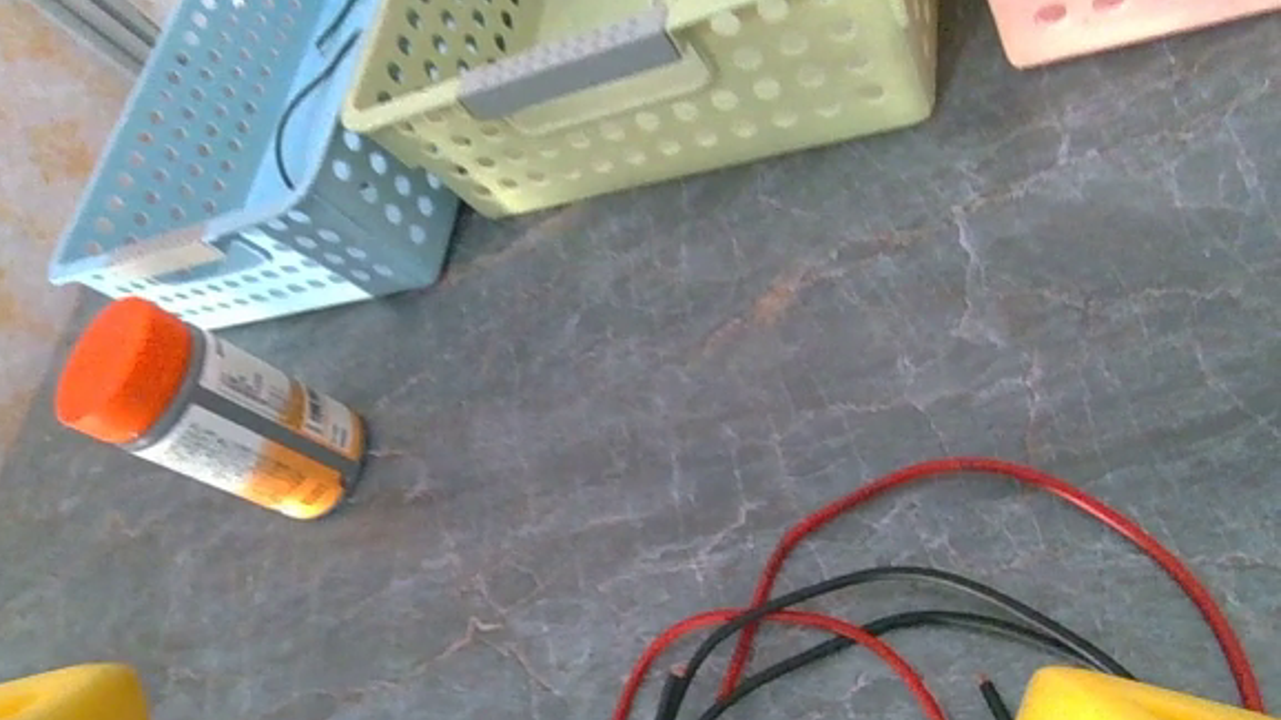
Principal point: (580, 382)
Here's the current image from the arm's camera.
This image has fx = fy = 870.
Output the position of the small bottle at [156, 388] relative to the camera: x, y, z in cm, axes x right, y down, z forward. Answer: -14.6, 0.2, 29.7
